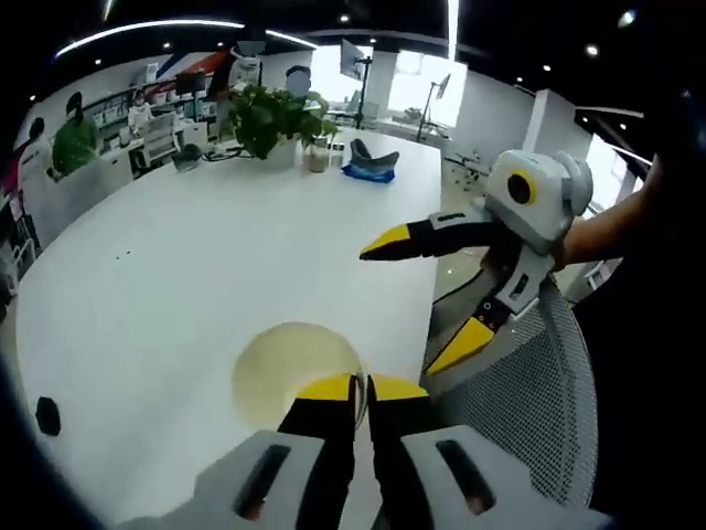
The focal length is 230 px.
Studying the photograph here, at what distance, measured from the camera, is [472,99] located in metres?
3.827

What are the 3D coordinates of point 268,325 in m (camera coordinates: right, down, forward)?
(-0.117, 0.079, 0.282)

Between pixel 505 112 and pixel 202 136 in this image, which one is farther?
pixel 505 112

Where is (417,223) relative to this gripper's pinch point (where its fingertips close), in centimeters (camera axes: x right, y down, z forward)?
(5.6, -8.8, 8.1)

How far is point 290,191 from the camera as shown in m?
0.594

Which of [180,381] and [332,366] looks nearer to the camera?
[332,366]

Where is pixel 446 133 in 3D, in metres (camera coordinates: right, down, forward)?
(1.298, -1.939, 2.882)

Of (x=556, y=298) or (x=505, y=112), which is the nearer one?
(x=556, y=298)

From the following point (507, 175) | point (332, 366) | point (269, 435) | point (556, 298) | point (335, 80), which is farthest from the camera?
point (335, 80)

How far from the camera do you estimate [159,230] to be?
0.388m

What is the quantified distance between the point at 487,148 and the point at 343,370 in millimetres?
5797

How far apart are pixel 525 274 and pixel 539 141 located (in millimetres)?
5086

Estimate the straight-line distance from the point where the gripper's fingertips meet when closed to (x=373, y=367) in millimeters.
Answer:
158

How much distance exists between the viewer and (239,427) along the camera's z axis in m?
0.175

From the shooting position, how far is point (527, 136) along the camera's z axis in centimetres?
347.5

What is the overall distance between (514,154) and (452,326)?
0.847 ft

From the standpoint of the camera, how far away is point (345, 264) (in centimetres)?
39.7

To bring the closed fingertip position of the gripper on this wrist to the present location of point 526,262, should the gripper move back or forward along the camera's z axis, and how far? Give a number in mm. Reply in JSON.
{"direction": "forward", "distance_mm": 26}

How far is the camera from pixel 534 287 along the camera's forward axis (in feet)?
0.459

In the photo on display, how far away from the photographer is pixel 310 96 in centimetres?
59.8

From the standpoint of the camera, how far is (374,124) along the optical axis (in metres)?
3.109

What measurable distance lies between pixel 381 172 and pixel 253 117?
443 mm

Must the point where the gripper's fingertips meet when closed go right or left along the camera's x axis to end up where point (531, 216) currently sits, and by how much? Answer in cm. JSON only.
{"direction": "right", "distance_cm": 13.0}

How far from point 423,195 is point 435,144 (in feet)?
8.910

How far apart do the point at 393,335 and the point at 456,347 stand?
16.3 cm

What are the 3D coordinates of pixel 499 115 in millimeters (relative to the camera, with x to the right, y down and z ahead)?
(3183, -3365, 3755)

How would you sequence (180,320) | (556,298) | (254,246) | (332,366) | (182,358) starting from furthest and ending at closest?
1. (254,246)
2. (180,320)
3. (182,358)
4. (556,298)
5. (332,366)
